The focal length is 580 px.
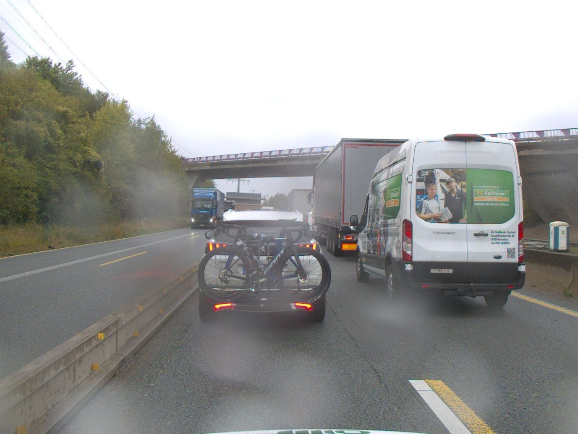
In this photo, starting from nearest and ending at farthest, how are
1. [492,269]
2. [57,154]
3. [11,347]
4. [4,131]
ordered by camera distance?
[11,347] < [492,269] < [4,131] < [57,154]

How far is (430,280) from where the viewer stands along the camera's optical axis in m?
8.95

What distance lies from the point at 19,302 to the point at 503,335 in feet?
25.1

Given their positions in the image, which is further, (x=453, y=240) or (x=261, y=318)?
(x=453, y=240)

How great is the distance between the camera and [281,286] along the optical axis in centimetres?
714

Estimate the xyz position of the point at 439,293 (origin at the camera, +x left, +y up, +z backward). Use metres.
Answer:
(-2.48, -1.21, -9.63)

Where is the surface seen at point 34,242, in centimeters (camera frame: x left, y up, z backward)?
(1061, -100, -2445)

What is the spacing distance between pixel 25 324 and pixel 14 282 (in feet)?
17.7

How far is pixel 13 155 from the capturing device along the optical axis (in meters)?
31.7

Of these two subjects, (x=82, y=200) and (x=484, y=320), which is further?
(x=82, y=200)

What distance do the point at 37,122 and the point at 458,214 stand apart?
110 ft

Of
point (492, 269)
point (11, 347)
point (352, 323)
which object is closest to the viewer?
point (11, 347)

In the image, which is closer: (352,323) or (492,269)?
(352,323)

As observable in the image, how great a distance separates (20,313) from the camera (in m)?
8.80

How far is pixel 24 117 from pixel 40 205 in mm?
7798

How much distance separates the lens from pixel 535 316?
903 cm

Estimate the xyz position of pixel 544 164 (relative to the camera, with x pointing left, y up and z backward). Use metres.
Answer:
(-25.17, 4.97, -57.13)

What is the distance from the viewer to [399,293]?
30.7 feet

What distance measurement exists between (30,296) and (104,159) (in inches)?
1391

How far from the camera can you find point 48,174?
3317cm

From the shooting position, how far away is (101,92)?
7122cm

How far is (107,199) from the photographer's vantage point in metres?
39.9

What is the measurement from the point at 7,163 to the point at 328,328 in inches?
1001
